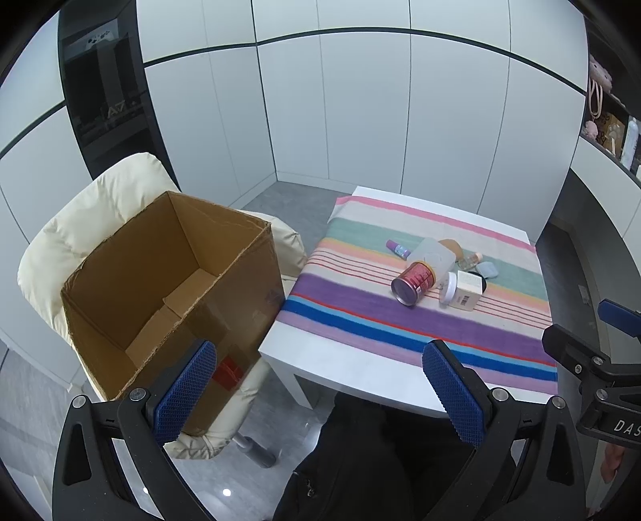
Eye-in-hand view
* **range to the spot at pixel (490, 250) (millimetres):** 487
* **depth reading for the spot at pixel (146, 213) (millimetres):** 372
* **the spot at pixel (279, 404) z distance from camera (millimetres):** 707
* **the spot at pixel (436, 97) observed depth (millimetres):** 849
* **the spot at pixel (204, 410) range from camera (millimetres):** 296
* **sensor-to-spot at pixel (278, 182) distance (millimetres):** 1702
